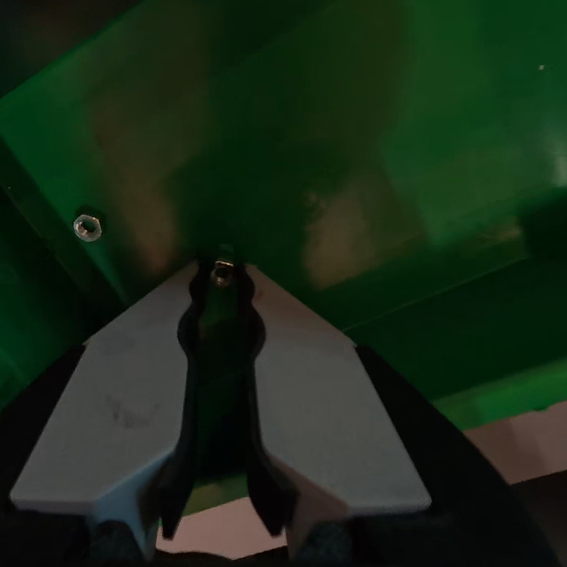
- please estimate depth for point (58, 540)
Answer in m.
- That's 0.05 m.
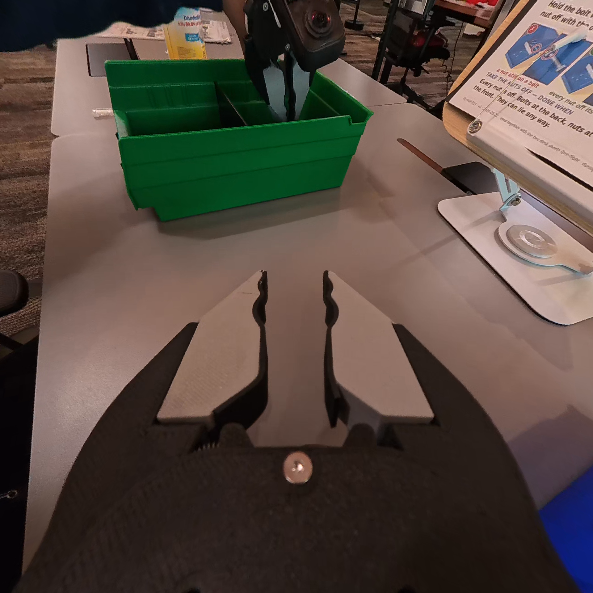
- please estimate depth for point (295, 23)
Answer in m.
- That's 0.20 m.
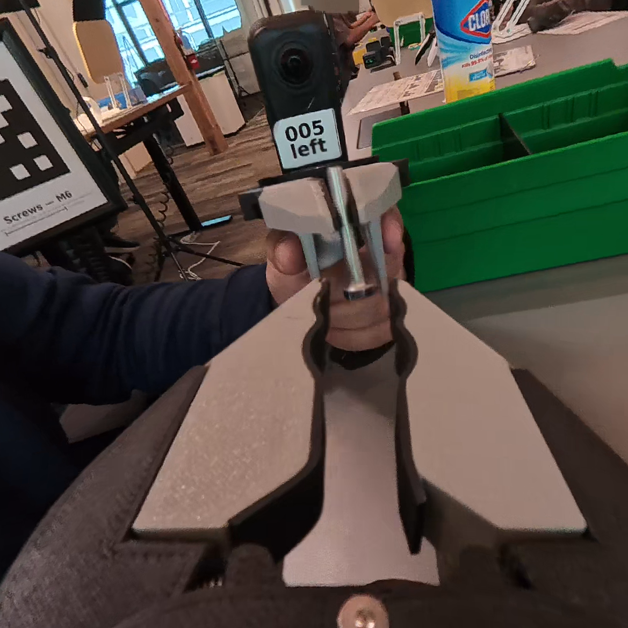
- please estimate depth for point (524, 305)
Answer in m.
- That's 0.32 m.
